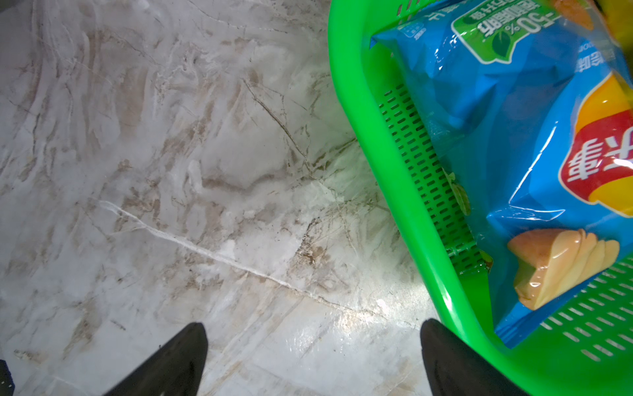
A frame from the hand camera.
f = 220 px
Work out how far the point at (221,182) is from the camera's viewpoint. 0.209 m.
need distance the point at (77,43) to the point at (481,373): 0.360 m.
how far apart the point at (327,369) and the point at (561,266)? 0.190 m.
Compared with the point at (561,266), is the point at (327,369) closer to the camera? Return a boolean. False
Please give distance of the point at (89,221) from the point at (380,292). 0.286 m.
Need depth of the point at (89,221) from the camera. 0.213 m.
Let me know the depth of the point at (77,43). 0.209 m.
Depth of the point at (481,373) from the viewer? 0.063 m.
